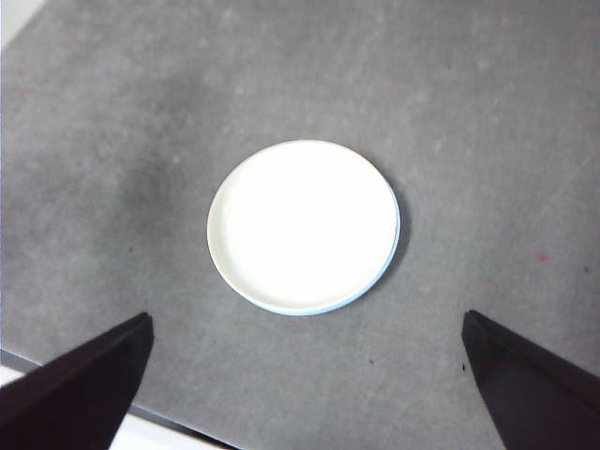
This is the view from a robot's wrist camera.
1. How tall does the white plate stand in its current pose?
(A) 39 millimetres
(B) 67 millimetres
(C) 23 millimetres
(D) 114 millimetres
(C)
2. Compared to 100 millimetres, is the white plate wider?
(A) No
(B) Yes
(B)
